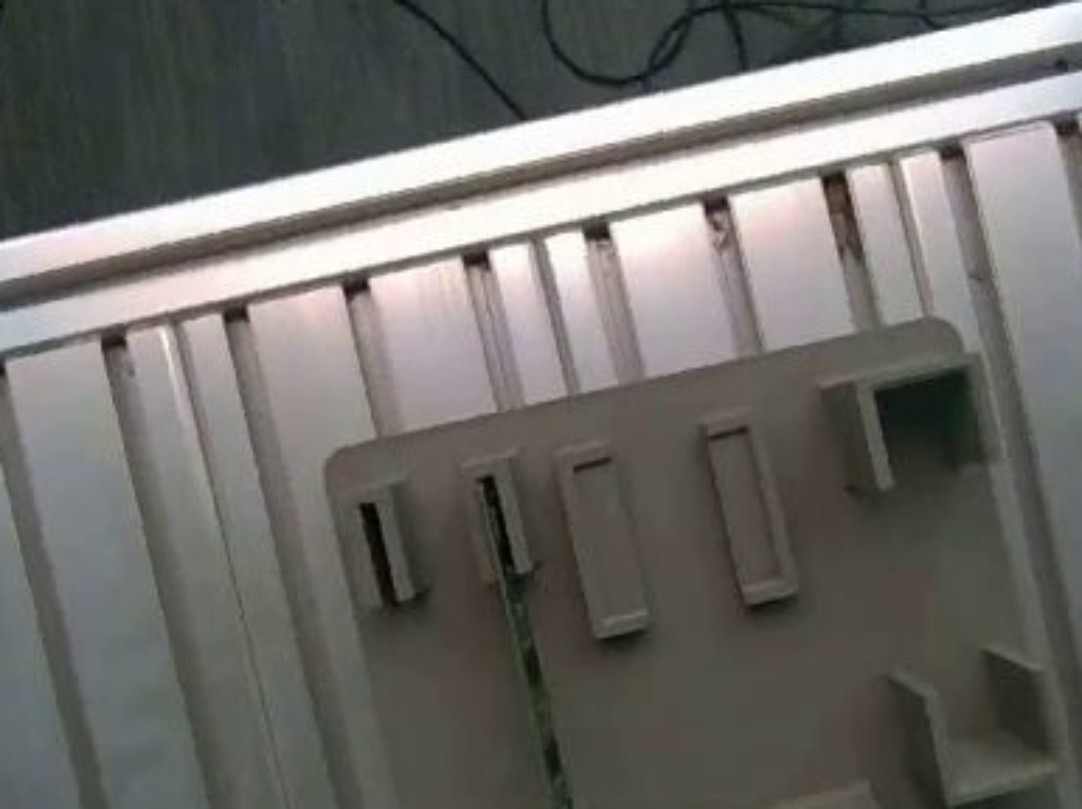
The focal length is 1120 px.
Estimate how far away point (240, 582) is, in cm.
35.9
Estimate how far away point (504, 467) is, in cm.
33.0
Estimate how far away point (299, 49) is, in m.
1.18
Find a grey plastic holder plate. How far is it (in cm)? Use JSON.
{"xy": [760, 554], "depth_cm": 34.5}
